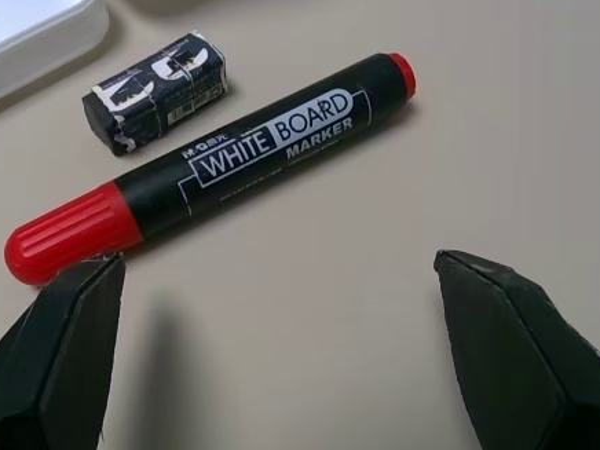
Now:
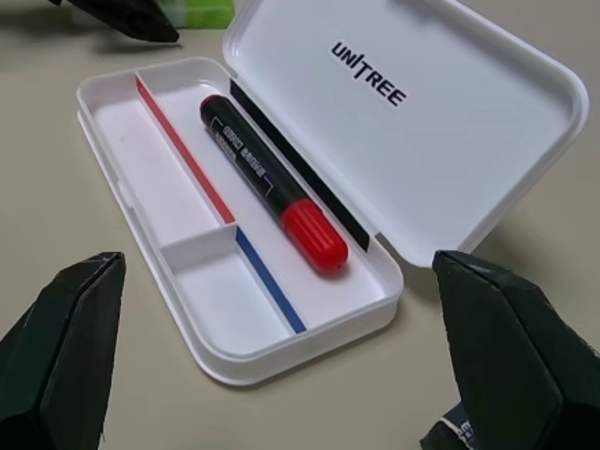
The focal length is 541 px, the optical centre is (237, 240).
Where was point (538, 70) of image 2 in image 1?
out of view
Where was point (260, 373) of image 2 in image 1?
out of view
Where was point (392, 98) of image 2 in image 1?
out of view
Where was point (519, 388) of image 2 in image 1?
on the gripper
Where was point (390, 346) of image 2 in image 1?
[97, 67]
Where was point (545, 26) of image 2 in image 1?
out of view
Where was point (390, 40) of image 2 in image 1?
out of view
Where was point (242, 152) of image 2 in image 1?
out of view
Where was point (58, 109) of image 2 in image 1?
out of view
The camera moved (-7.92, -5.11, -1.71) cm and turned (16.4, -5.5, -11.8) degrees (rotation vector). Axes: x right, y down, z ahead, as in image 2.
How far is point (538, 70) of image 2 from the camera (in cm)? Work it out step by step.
Same point in image 1: out of view, so can't triangulate
Estimated depth ≈ 19.3 cm
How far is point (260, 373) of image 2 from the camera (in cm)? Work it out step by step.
Same point in image 1: out of view, so can't triangulate
Estimated depth ≈ 19.2 cm
